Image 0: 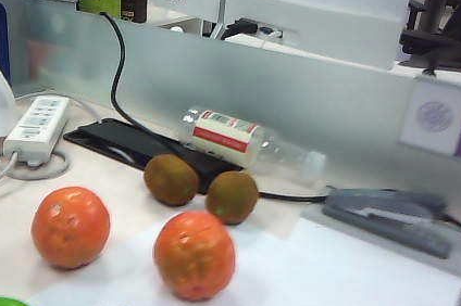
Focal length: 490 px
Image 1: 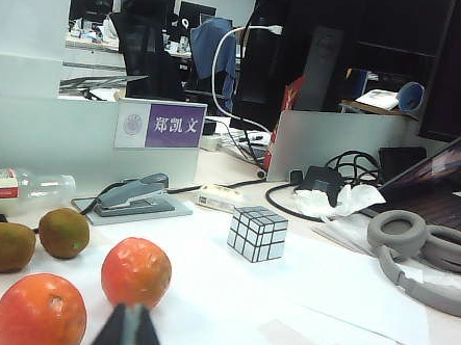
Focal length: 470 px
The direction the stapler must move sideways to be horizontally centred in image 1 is right.
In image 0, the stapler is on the right.
